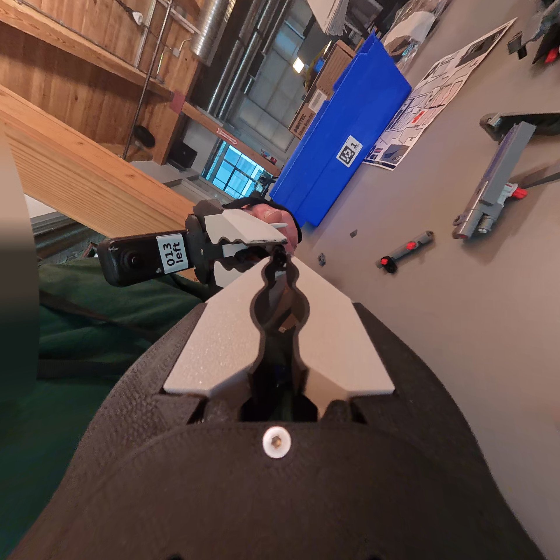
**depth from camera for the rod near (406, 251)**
Roughly 191 millimeters

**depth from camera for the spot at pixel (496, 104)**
Roughly 195 millimeters

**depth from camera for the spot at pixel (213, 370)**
Roughly 68 millimeters

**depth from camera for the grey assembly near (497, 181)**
Roughly 131 millimeters

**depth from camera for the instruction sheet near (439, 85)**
Roughly 306 millimeters

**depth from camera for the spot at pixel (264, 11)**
Roughly 4666 millimeters

